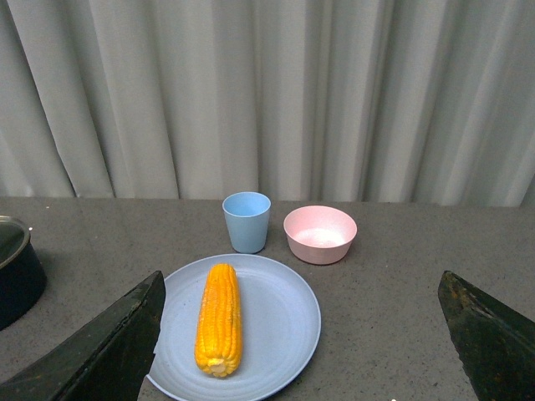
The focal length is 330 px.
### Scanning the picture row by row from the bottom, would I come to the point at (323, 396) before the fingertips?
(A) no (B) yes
B

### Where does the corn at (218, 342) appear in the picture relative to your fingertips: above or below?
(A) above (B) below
B

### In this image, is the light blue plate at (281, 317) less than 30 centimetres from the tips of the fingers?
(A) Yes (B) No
B

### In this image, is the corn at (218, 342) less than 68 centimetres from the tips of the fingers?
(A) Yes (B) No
A

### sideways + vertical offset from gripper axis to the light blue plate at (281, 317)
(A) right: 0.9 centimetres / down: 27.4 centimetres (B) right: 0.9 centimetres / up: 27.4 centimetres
A

